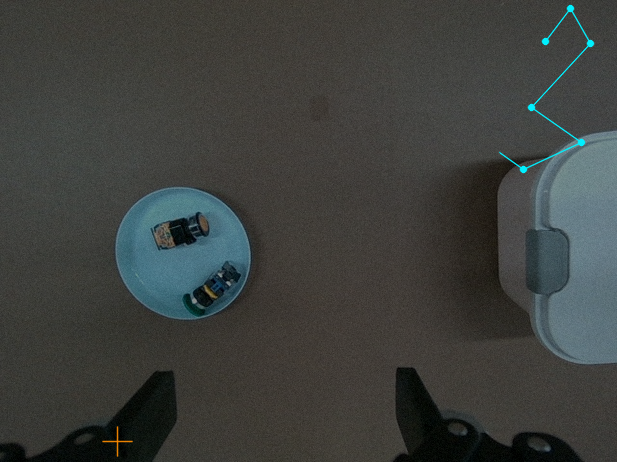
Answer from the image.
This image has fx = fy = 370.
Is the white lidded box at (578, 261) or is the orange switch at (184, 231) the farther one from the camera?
The orange switch
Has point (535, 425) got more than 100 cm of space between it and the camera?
Nope
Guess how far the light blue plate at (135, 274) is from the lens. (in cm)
~53.0 cm
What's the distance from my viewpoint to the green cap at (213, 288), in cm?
~49.6 cm
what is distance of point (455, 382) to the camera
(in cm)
~55.3 cm
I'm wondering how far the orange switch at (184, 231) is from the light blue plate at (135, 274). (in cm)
~11.0 cm
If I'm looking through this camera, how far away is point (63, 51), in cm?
~48.8 cm
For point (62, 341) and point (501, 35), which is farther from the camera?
Point (62, 341)
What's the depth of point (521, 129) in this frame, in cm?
~49.5 cm
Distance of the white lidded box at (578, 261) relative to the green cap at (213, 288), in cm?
~41.7 cm
